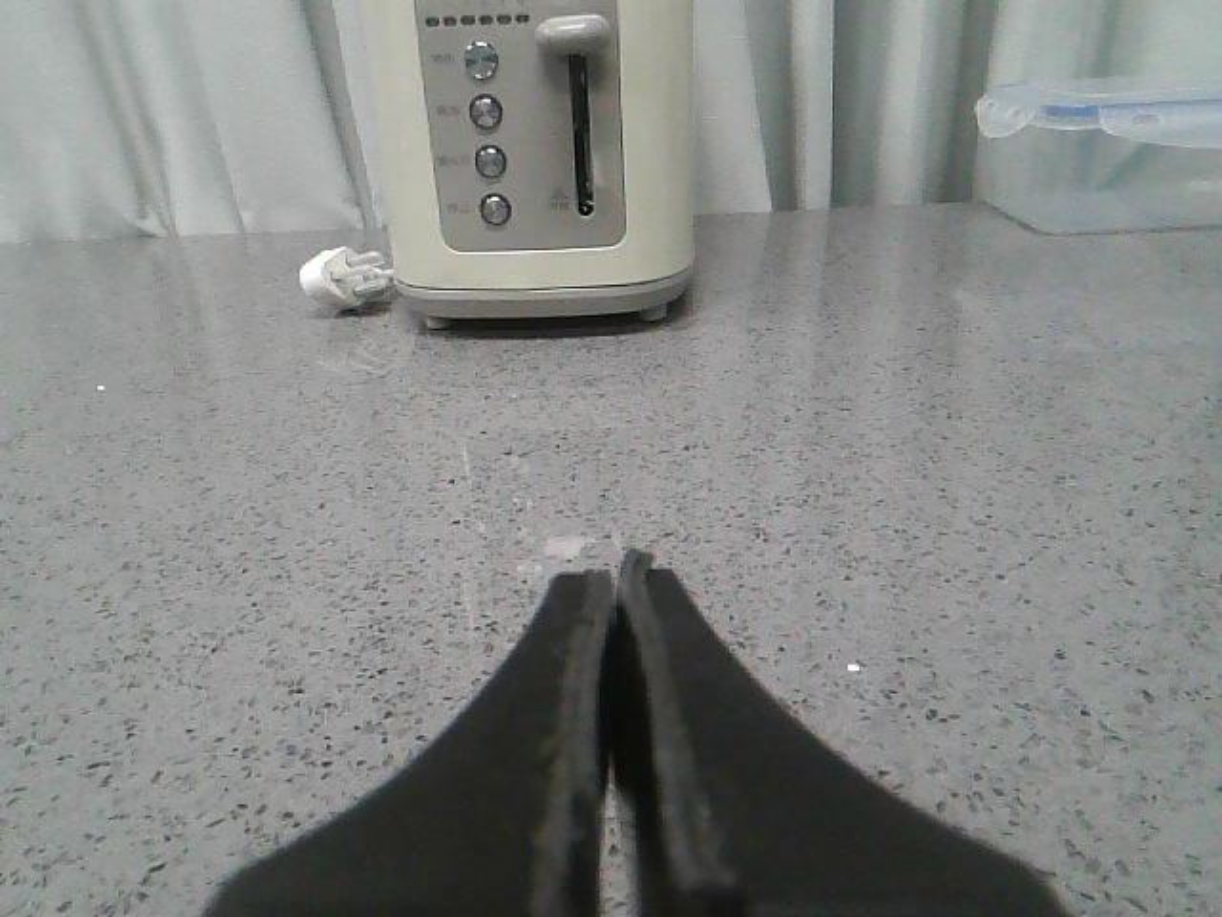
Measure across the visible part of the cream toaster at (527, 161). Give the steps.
Actual size ≈ 14.2 cm
Endpoints: (378, 163), (692, 159)
Size in the image = √((692 - 378)² + (163 - 159)²) = 314 px
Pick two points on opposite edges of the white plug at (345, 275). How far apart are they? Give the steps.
Actual size ≈ 3.3 cm
Endpoints: (345, 247), (345, 310)
Size in the image = 310 - 247 = 63 px
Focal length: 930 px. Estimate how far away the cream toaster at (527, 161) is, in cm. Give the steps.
Distance from the camera = focal length · actual size / size in the image = 930 · 14.2 / 314 = 42.1 cm
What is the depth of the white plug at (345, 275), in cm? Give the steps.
Distance from the camera = focal length · actual size / size in the image = 930 · 3.3 / 63 = 48.7 cm
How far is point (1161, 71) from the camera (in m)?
0.66
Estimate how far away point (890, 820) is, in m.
0.07
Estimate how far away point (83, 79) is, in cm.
64.2
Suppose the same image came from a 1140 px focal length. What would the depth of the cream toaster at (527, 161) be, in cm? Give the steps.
Distance from the camera = focal length · actual size / size in the image = 1140 · 14.2 / 314 = 51.6 cm
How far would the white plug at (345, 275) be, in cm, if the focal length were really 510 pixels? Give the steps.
Distance from the camera = focal length · actual size / size in the image = 510 · 3.3 / 63 = 26.7 cm
